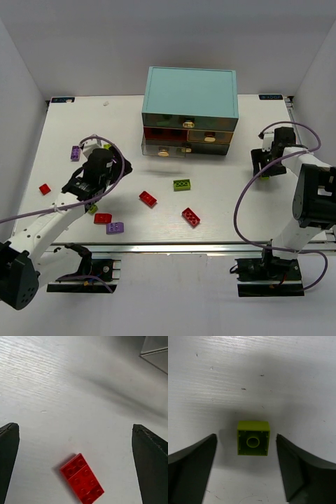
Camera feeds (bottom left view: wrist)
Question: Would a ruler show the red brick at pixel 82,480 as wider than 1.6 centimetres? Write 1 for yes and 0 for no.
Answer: 1

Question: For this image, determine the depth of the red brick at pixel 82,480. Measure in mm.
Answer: That's 282 millimetres.

